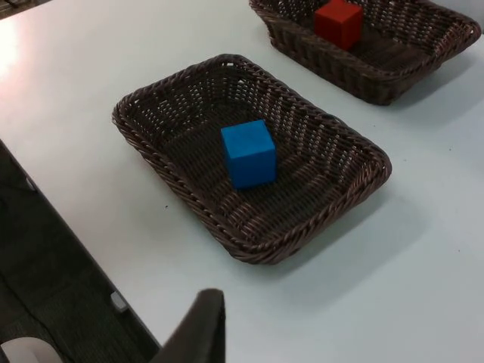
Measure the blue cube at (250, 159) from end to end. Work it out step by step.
Physical size ~ 6.9 cm
Edge pixels: (243, 123), (256, 184)
Apparent size = sqrt((256 - 243)**2 + (184 - 123)**2) = 62 px
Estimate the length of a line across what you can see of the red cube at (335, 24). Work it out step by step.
Physical size ~ 6.6 cm
Edge pixels: (314, 24), (361, 24)
Apparent size = 361 - 314 = 47 px
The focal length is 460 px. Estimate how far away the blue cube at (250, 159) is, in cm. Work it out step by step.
Distance = focal length * physical size / apparent size = 460 * 6.9 / 62 = 51.2 cm
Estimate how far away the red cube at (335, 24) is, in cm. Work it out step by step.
Distance = focal length * physical size / apparent size = 460 * 6.6 / 47 = 64.6 cm
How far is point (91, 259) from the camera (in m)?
0.48
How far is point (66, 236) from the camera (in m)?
1.46
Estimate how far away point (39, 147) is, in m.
0.59
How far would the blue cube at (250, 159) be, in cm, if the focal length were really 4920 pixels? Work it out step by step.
Distance = focal length * physical size / apparent size = 4920 * 6.9 / 62 = 547.5 cm
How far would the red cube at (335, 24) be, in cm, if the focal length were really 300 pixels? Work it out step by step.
Distance = focal length * physical size / apparent size = 300 * 6.6 / 47 = 42.1 cm
